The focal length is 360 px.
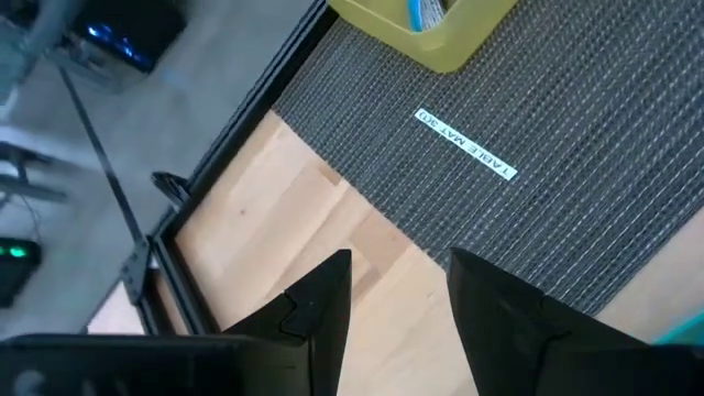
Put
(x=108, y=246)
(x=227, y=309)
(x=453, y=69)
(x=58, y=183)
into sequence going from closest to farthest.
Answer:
(x=453, y=69) < (x=227, y=309) < (x=108, y=246) < (x=58, y=183)

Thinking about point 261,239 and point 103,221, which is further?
point 103,221

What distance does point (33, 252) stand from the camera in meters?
2.285

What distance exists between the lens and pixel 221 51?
6.309 feet

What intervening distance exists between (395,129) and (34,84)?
13.077 ft

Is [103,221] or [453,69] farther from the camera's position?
[103,221]

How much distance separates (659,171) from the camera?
0.725 ft

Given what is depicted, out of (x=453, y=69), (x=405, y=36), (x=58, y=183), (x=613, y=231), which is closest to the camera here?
(x=613, y=231)

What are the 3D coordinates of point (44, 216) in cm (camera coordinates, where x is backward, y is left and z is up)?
(-236.8, 209.0, -9.7)

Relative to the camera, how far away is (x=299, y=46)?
1.255ft

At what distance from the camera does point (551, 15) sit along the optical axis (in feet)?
0.915

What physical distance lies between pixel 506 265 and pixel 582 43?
0.176 metres

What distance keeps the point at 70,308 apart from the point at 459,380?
2422 mm

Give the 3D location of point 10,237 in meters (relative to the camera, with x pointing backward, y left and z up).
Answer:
(-2.514, 2.458, -0.252)

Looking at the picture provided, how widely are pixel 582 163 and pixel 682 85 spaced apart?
0.076 meters

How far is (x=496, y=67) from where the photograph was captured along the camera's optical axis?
0.944 feet

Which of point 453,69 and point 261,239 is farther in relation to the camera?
point 261,239

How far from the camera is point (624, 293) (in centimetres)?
21.3

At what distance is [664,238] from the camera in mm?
211

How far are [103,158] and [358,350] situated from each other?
99.13 inches

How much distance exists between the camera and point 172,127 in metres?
1.952

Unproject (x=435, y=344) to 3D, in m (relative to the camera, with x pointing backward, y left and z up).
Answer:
(-0.253, -0.057, -0.102)

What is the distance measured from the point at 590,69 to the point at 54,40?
9.446 ft
